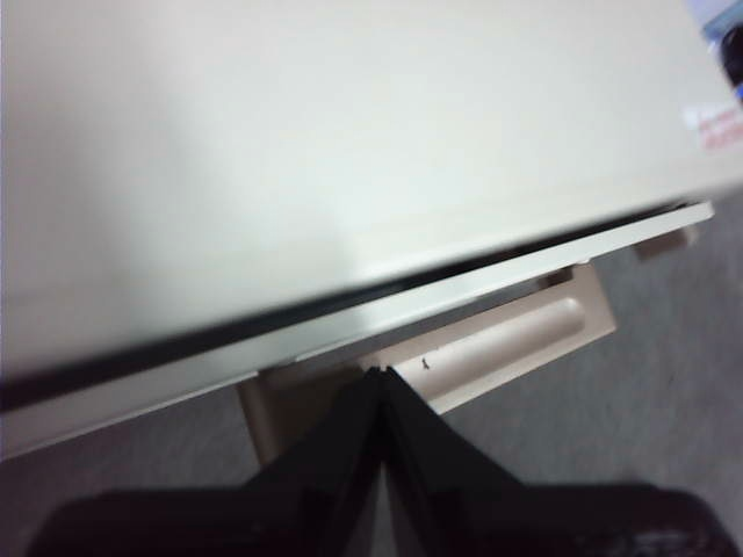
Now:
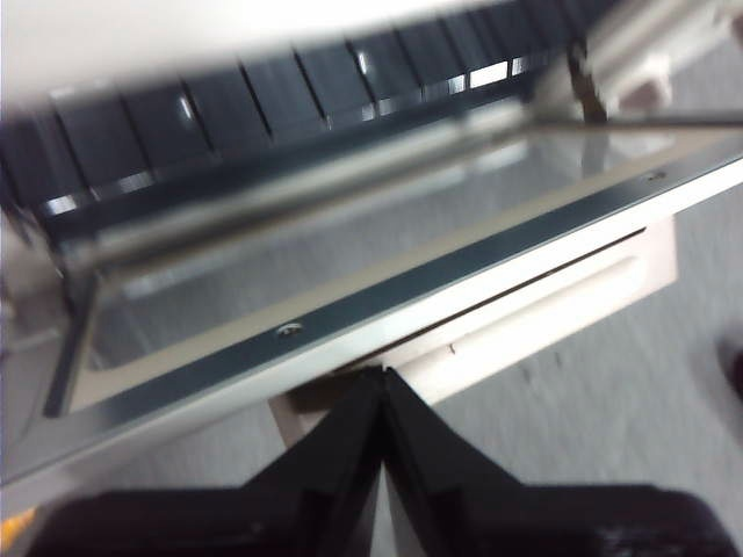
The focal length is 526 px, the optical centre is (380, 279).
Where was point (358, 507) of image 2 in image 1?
on the gripper
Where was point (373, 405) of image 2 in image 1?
on the gripper
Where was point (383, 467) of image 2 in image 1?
on the gripper
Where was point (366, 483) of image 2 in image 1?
on the gripper
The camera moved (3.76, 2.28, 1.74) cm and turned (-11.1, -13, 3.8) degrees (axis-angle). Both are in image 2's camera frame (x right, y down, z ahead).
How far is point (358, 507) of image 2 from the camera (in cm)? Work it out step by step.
Same point in image 1: it moves with the camera, so can't triangulate
Estimated depth ≈ 9.2 cm
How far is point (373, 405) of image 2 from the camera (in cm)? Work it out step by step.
Same point in image 1: it moves with the camera, so can't triangulate
Estimated depth ≈ 10.9 cm
